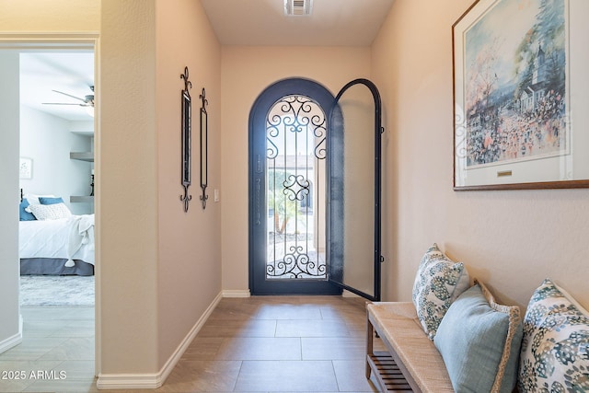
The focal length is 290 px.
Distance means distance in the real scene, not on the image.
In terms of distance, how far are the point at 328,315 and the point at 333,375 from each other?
901mm

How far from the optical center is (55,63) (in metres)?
3.77

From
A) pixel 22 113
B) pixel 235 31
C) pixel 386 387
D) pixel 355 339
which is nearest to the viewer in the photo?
pixel 386 387

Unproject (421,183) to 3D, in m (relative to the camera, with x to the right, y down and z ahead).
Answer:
(0.88, -0.09, 2.03)

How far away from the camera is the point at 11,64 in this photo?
2.12 m

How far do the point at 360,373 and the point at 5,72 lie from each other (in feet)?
10.3

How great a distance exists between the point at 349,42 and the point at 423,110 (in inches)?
62.3

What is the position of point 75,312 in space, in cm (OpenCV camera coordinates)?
(-212, 112, 284)

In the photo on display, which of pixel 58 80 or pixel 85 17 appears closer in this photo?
pixel 85 17

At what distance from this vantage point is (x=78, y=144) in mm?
6781

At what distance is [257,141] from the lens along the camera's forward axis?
10.6ft

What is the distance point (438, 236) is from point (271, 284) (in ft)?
6.53

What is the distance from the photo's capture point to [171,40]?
1.88m

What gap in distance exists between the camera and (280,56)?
10.5 ft

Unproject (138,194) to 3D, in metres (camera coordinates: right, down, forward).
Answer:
(-0.88, -0.01, 1.67)

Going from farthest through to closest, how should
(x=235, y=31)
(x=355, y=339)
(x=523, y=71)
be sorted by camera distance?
(x=235, y=31), (x=355, y=339), (x=523, y=71)

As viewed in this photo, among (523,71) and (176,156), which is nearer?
(523,71)

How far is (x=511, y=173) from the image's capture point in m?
1.20

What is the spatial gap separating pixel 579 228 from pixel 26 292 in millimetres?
4819

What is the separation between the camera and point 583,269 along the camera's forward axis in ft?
3.03

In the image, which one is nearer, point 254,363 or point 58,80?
point 254,363

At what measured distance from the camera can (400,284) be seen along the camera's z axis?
2379 millimetres

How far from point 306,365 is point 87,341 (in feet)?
5.53
